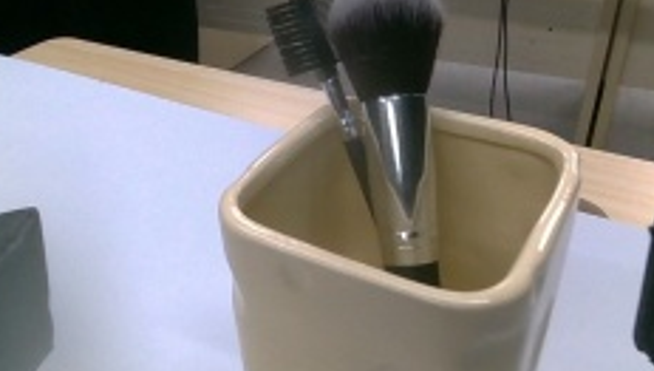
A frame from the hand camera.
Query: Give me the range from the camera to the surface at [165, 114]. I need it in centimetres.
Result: 43.9 cm
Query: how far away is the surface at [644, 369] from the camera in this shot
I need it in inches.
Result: 9.7 in
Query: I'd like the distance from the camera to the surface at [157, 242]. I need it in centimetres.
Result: 31.9 cm
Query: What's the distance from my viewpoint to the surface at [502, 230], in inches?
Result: 7.9 in
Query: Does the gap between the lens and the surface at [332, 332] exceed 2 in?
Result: Yes
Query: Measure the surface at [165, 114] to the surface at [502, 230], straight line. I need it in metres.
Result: 0.301 m
